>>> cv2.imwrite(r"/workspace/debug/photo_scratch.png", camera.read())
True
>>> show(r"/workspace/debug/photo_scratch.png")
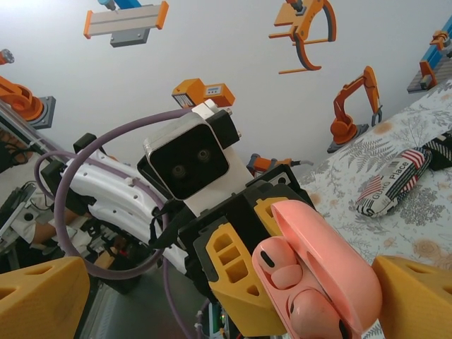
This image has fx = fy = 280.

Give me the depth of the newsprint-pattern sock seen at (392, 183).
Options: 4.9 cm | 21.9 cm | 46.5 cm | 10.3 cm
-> 46.5 cm
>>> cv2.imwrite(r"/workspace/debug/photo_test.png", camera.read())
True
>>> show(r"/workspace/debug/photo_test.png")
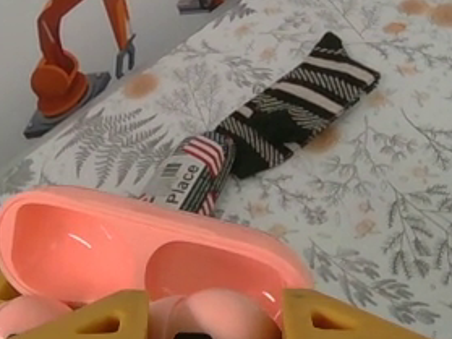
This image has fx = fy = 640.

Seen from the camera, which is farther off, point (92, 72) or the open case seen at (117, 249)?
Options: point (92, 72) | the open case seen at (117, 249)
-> point (92, 72)
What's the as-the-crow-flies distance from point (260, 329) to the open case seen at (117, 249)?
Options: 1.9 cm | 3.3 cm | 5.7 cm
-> 3.3 cm
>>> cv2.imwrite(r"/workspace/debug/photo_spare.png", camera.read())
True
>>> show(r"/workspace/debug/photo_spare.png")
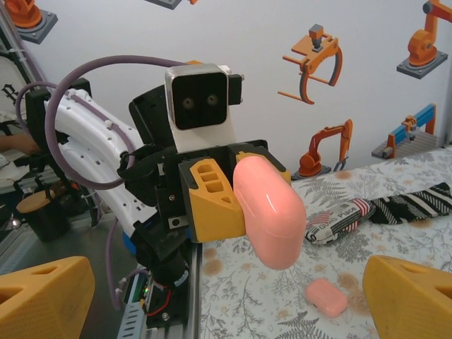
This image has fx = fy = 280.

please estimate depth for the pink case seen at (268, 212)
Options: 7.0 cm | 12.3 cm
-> 12.3 cm
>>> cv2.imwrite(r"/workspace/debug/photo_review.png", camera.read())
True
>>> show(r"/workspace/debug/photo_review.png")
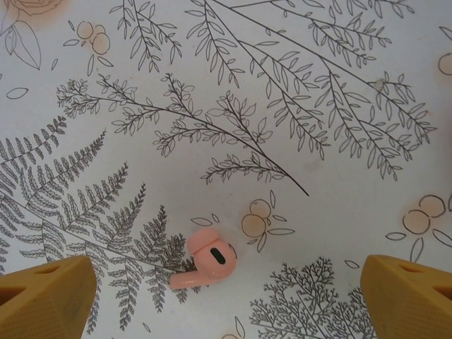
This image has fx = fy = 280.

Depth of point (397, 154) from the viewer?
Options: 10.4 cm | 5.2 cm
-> 10.4 cm
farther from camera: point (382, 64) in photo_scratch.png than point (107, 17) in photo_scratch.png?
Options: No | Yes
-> Yes
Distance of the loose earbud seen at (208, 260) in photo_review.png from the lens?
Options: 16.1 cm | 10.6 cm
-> 10.6 cm
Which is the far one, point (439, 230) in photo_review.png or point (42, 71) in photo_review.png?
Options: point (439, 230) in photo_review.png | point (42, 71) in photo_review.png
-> point (42, 71) in photo_review.png
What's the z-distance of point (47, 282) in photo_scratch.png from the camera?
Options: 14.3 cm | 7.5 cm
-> 7.5 cm
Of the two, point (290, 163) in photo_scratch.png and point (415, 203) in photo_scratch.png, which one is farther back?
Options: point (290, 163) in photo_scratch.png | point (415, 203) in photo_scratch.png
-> point (290, 163) in photo_scratch.png
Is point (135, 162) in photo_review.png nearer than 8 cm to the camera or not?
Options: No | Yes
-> No
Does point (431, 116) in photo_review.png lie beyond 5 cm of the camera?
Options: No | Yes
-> Yes
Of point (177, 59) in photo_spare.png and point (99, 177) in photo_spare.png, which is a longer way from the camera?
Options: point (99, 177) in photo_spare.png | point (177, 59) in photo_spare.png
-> point (177, 59) in photo_spare.png
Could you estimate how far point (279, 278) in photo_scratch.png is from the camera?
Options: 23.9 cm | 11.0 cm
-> 11.0 cm
